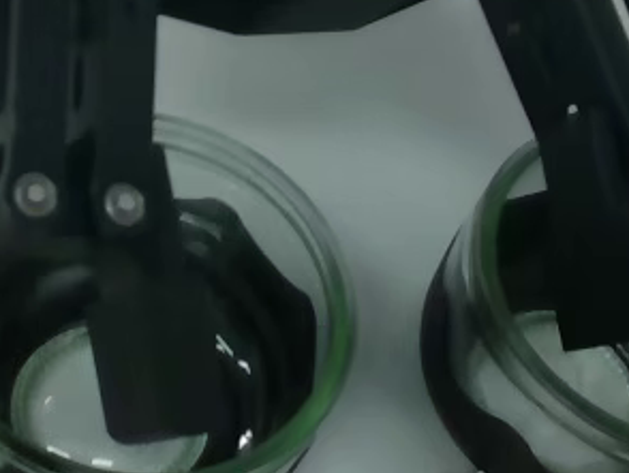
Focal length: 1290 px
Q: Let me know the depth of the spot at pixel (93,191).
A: The spot at pixel (93,191) sits about 15.5 cm away.
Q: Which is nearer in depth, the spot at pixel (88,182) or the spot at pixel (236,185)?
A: The spot at pixel (88,182) is closest.
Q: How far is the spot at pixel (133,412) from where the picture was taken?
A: It's about 16.0 cm away.
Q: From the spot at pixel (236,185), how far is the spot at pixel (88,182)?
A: I'd say 9.4 cm.
